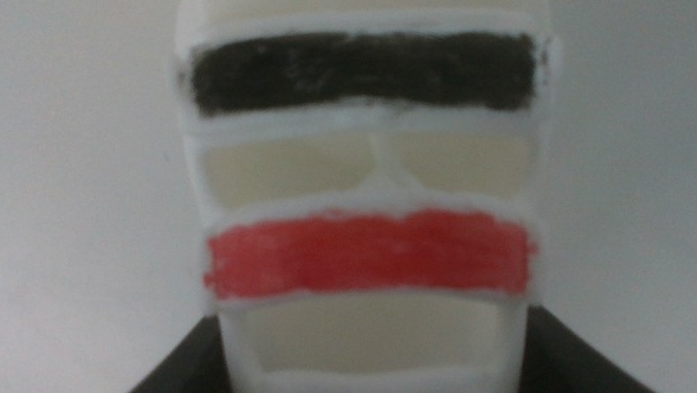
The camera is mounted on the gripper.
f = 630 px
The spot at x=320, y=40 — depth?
77 mm
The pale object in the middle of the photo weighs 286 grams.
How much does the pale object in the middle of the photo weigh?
286 grams
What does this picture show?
A blurry close-up of a pale object with a black stripe and a red stripe, between dark gripper fingers against a plain grey background.
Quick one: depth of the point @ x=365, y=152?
79 mm
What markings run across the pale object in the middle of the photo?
Black and red stripes
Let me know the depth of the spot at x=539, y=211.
156 mm
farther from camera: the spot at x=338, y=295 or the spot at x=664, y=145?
The spot at x=664, y=145
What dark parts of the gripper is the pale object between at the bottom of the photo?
Fingers
